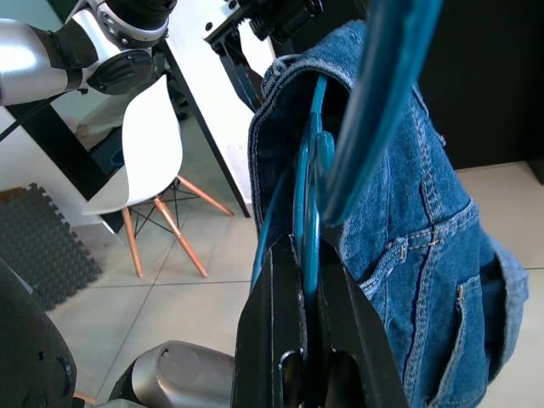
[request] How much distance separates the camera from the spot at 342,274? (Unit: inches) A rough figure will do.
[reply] About 3 in
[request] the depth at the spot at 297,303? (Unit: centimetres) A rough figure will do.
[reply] About 7 cm
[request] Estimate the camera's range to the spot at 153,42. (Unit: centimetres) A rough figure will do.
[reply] About 34 cm
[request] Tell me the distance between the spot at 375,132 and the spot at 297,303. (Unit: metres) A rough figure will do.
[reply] About 0.04 m
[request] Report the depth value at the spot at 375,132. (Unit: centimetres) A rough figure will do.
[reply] About 7 cm
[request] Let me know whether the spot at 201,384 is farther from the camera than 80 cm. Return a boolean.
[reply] False
